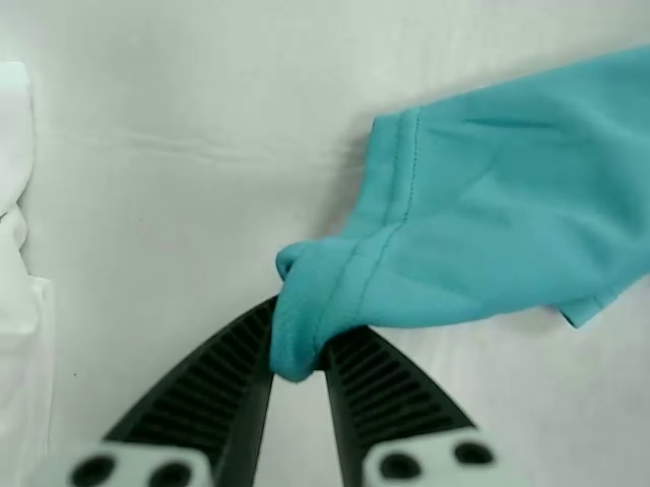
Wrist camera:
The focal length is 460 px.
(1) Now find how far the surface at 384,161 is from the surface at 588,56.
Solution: 9.3 centimetres
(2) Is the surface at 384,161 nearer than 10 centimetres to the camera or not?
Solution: no
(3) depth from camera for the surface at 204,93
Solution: 22.4 centimetres
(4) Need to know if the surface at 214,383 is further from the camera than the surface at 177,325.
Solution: no
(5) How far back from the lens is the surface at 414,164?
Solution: 17.9 centimetres
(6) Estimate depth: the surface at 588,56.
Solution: 18.5 centimetres
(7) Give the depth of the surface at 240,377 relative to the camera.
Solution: 9.9 centimetres
